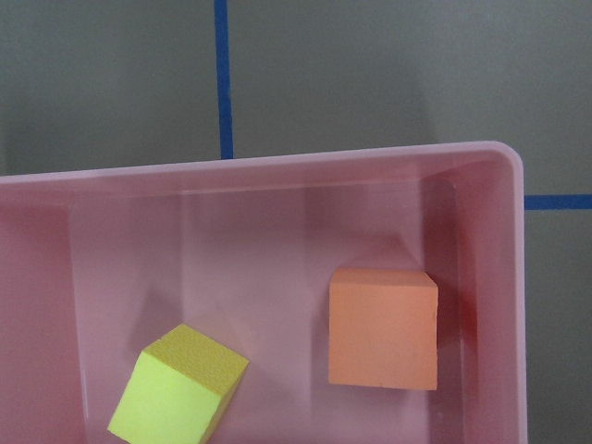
Relative to the camera, point (236, 86) sits at a depth of 32.0 cm.
Between point (522, 391) and point (348, 53), the lens is nearest to point (522, 391).
Out of point (31, 363) and point (506, 231), the one further from the camera is point (31, 363).
The z-distance from the camera to point (587, 348) is 28.8 cm.
The distance between the lens and point (572, 89) is 28.2 cm.
The distance from point (348, 53) to point (236, 86) is 8.6 cm.
